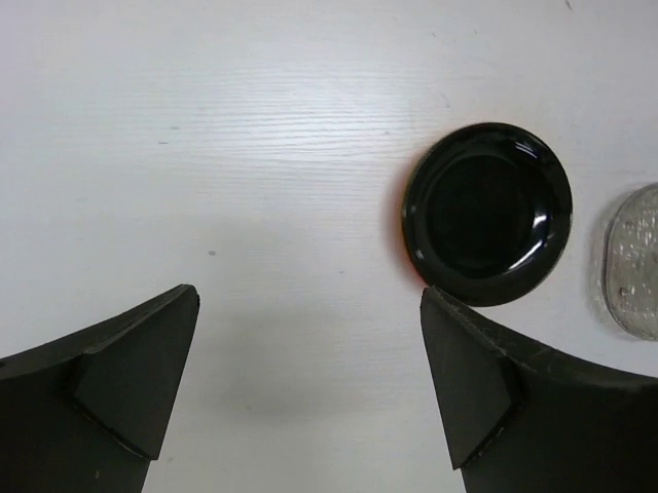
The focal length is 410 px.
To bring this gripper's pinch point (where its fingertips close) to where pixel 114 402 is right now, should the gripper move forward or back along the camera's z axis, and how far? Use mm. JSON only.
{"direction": "back", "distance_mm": 56}

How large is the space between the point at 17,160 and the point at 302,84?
0.764ft

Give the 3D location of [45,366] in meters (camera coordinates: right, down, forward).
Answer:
(-0.052, 0.022, 0.075)

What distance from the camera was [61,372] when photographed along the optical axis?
0.075 meters

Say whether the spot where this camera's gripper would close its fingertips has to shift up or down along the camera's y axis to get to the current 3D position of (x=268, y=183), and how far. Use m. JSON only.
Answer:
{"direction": "up", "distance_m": 0.072}

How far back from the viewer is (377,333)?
35.6 centimetres

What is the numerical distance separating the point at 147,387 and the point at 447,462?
35.1cm

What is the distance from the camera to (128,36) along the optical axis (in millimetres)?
313

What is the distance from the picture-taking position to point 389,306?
35.5 centimetres

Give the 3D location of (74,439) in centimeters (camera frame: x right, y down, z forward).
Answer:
(-4.9, 3.7, 7.9)

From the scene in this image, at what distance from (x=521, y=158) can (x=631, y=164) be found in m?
0.126

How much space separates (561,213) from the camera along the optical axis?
0.340m

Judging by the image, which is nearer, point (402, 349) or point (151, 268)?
point (151, 268)

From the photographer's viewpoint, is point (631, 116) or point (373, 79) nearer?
point (373, 79)

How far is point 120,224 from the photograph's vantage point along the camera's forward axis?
325mm

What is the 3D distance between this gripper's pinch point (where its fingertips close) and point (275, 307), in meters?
0.200

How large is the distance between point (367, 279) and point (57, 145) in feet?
0.897

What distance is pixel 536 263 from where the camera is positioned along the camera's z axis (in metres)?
0.343

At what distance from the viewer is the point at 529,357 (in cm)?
8.0

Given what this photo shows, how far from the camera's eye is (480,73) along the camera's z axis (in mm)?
347

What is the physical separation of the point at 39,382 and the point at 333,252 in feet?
0.929

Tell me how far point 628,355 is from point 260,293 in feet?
1.172

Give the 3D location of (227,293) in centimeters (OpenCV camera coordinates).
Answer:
(-7.8, 3.6, 33.9)

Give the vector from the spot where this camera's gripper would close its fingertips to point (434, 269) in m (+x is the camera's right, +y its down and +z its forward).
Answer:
(0.097, -0.001, 0.179)
